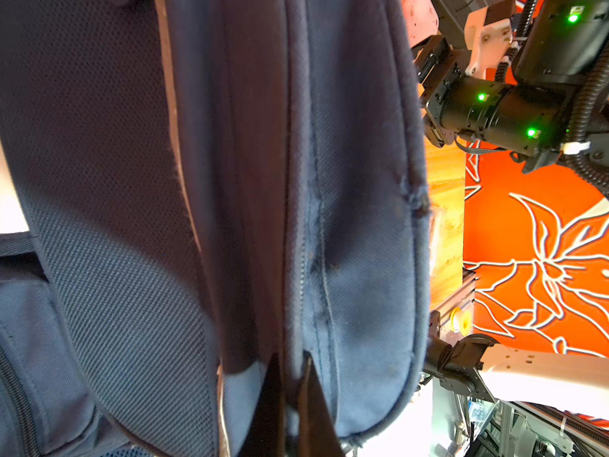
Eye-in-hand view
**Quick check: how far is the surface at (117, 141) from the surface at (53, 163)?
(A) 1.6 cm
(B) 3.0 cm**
B

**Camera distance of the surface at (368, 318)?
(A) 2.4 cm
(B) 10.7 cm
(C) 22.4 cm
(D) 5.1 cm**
B

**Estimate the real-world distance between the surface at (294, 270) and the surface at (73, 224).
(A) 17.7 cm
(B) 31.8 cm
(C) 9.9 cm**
C

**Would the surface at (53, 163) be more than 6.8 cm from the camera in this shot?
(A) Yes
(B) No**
A

